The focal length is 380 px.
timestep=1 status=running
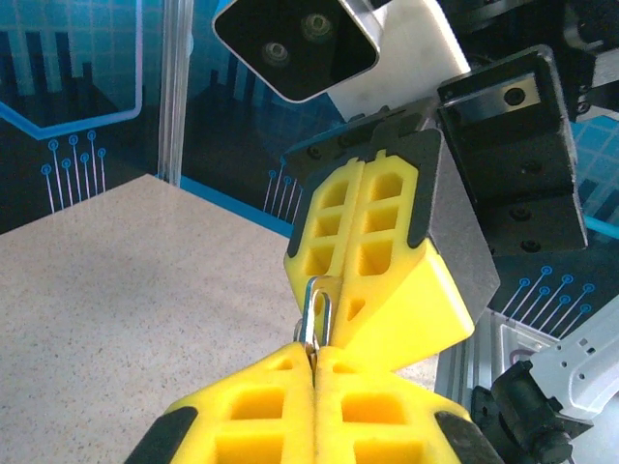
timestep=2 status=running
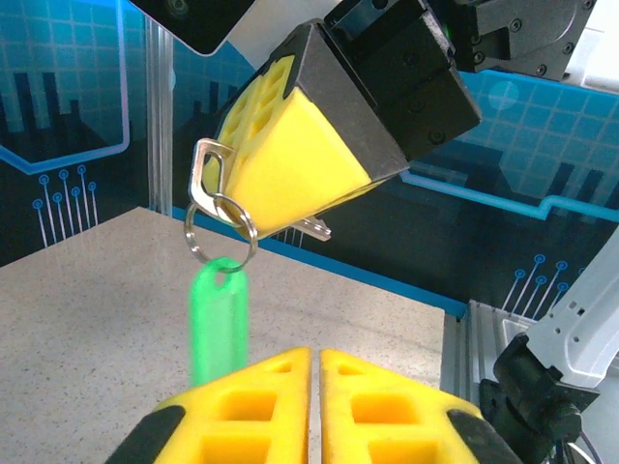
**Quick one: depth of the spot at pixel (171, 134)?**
Maybe 84.0 cm.

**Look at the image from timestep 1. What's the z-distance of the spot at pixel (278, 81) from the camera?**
About 13.0 cm from the camera.

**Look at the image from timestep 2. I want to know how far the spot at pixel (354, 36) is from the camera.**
14.4 cm from the camera.

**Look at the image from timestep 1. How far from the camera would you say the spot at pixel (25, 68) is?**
53.2 cm or so.

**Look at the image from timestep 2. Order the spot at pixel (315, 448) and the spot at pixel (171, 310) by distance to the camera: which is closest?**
The spot at pixel (315, 448), by the look of it.

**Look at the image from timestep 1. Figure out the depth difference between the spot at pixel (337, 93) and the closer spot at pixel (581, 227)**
It's 2.8 cm farther away.

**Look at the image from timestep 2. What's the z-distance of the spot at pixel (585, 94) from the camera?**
Roughly 55.2 cm.

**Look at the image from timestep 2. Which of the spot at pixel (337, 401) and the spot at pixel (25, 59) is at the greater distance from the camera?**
The more distant is the spot at pixel (25, 59).

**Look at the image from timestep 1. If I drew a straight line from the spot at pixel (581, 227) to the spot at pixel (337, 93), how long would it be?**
Somewhere around 10.0 cm.

